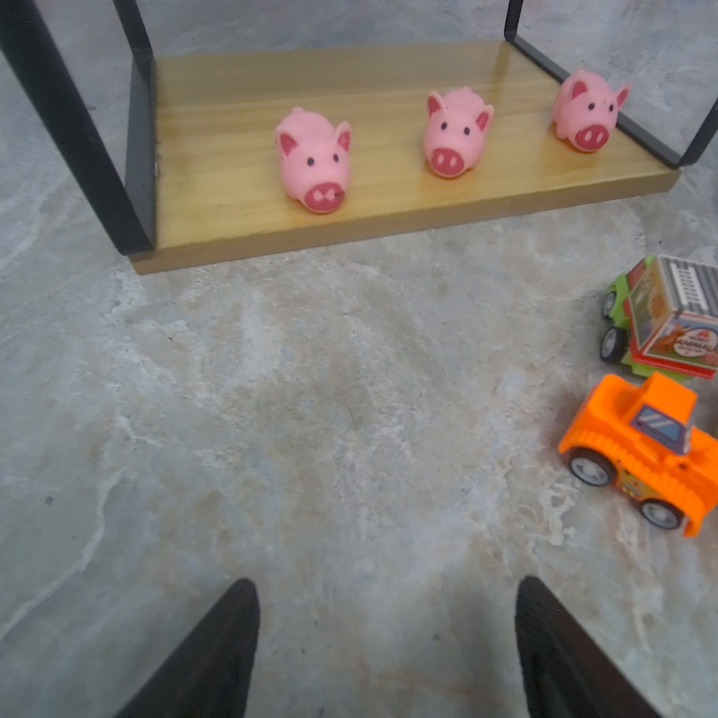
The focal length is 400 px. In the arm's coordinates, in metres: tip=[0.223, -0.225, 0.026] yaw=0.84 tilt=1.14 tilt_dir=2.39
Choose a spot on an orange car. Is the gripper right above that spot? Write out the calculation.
Orange car: at (633, 440)
Spot straight below the gripper: (381, 613)
Offset right in the image ≈ 0.072 m
Offset up in the image ≈ 0.038 m
Image right, in the arm's axes = (cos(yaw), sin(yaw)) = (cos(0.84), sin(0.84)) = (0.667, 0.745)
Image up, in the arm's axes = (-sin(yaw), cos(yaw)) = (-0.745, 0.667)
Move = offset right · image right + offset up · image up = 0.072 · (0.667, 0.745) + 0.038 · (-0.745, 0.667) = (0.020, 0.079) m
Goal = tip + move = (0.223, -0.225) + (0.020, 0.079) = (0.243, -0.146) m
Length of the move = √(0.020² + 0.079²) = 0.081 m
Lined up (within 0.02 m)? 0.081 ≥ 0.02, so no
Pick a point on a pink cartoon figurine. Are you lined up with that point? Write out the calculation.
Pink cartoon figurine: at (586, 108)
Spot straight below the gripper: (381, 613)
Offset right in the image ≈ 0.111 m
Offset up in the image ≈ 0.221 m
Image right, in the arm's axes = (cos(yaw), sin(yaw)) = (cos(0.84), sin(0.84)) = (0.667, 0.745)
Image up, in the arm's axes = (-sin(yaw), cos(yaw)) = (-0.745, 0.667)
Move = offset right · image right + offset up · image up = 0.111 · (0.667, 0.745) + 0.221 · (-0.745, 0.667) = (-0.091, 0.230) m
Goal = tip + move = (0.223, -0.225) + (-0.091, 0.230) = (0.132, 0.005) m
Length of the move = √((-0.091)² + 0.230²) = 0.247 m
Lined up (within 0.02 m)? 0.247 ≥ 0.02, so no
